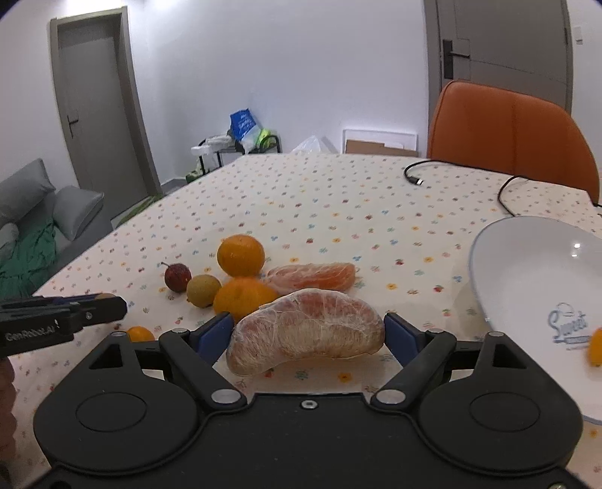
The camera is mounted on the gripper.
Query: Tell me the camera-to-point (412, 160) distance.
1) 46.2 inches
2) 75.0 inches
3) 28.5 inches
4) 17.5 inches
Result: 4
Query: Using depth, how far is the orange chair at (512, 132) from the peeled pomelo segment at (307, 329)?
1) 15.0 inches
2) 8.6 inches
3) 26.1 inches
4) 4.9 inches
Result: 3
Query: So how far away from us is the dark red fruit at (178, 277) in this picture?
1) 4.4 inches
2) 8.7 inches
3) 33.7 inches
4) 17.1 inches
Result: 2
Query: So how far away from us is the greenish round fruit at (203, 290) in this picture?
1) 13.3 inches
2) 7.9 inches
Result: 2
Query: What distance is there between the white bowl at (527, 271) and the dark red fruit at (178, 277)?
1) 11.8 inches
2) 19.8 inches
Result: 1
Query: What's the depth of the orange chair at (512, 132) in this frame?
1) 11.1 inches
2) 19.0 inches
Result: 2
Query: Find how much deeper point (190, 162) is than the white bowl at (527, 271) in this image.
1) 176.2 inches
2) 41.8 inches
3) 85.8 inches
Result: 3
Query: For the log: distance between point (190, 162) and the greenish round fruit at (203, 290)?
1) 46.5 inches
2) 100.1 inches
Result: 2
